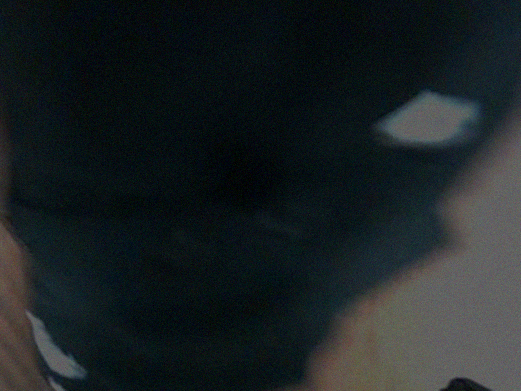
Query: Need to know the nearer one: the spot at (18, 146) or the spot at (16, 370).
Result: spot at (18, 146)
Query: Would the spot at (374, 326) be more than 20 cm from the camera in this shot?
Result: Yes.
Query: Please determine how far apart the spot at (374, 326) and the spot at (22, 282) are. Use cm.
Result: 22.3
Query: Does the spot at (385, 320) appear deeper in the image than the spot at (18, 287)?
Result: Yes.
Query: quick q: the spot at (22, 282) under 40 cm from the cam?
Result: Yes.
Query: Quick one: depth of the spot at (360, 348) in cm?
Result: 33.0
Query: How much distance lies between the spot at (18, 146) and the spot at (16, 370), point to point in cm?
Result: 9.4
